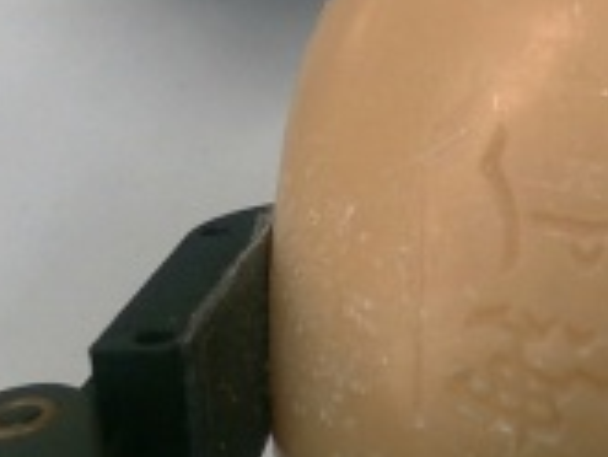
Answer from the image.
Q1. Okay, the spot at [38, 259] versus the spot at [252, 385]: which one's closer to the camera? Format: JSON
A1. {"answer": "spot at [252, 385]"}

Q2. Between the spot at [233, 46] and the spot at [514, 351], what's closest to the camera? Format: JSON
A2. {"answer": "spot at [514, 351]"}

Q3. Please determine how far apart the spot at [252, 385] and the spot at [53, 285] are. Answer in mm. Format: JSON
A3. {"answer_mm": 136}

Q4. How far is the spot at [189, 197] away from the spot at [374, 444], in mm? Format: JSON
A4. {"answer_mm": 139}

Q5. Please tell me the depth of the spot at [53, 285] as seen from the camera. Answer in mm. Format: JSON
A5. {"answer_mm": 215}

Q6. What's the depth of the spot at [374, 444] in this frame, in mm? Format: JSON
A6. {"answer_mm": 80}

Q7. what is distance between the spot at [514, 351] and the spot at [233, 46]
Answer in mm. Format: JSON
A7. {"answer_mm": 159}

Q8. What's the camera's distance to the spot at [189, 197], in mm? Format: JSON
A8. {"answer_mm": 212}

